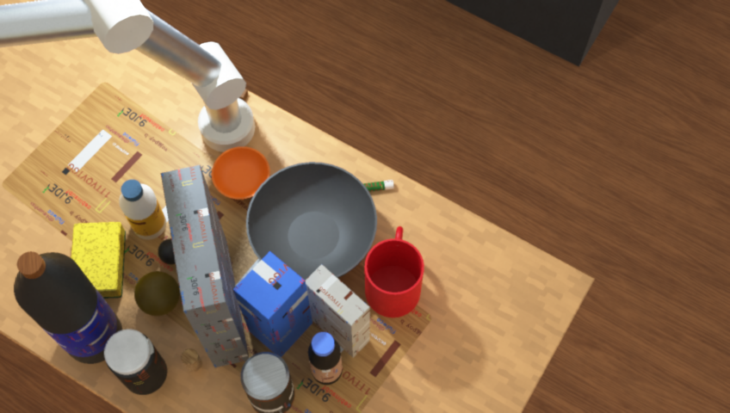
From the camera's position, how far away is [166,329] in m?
1.51

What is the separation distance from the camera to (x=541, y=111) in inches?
103.53

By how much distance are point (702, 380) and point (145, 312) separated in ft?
4.67

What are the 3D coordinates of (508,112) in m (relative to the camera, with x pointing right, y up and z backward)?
(0.374, 0.246, -2.629)

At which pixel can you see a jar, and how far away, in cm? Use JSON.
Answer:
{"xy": [135, 361], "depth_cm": 136.1}

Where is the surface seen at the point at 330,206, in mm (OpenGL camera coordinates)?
(-55, -1, -1584)

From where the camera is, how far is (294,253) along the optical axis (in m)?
1.55

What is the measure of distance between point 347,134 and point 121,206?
1176 mm

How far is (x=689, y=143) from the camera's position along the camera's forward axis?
259.1 centimetres

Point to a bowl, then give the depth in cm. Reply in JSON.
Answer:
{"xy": [239, 172], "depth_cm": 161.1}

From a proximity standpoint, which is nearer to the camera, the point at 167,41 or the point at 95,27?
the point at 95,27

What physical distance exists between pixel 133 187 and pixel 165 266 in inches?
6.07

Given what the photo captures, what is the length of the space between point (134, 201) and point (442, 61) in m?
1.39

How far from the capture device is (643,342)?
2381mm

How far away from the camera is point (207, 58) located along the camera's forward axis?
4.670 ft

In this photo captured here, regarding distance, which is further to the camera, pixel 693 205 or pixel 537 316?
pixel 693 205

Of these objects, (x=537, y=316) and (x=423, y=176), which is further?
(x=423, y=176)

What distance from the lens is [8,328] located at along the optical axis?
1.51 meters

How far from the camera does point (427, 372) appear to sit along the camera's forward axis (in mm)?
1485
